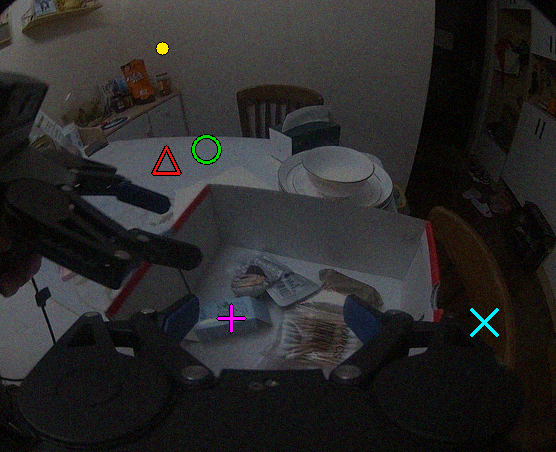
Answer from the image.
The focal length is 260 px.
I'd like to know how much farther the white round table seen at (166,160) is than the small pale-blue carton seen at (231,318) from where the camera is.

about 36.0 centimeters

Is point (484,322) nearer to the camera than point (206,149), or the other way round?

point (484,322)

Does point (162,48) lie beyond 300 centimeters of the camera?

no

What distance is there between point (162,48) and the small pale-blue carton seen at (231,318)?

about 149.1 centimeters

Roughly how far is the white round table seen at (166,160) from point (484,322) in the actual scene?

about 77.1 centimeters

